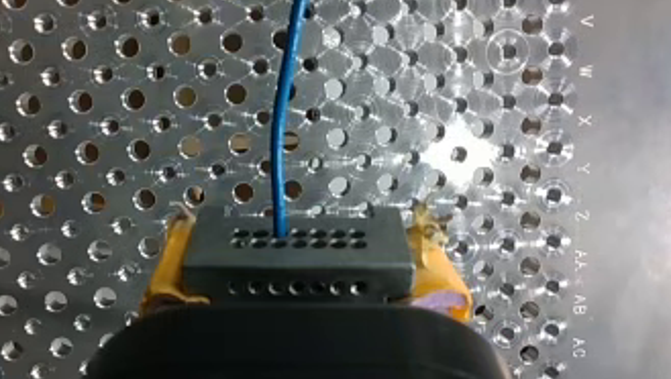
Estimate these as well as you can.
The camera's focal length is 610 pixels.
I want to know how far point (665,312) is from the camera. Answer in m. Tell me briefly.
Seen from the camera, point (665,312) lies at a depth of 0.293 m.
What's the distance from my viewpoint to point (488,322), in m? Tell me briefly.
Measured from the camera, point (488,322) is 0.284 m away.
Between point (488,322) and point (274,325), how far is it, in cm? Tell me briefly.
As the crow flies, point (274,325) to point (488,322) is 21.8 cm.
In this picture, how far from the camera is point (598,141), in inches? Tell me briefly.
The camera sees point (598,141) at a depth of 10.9 in.
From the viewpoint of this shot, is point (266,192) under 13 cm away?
No
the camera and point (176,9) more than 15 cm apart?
Yes
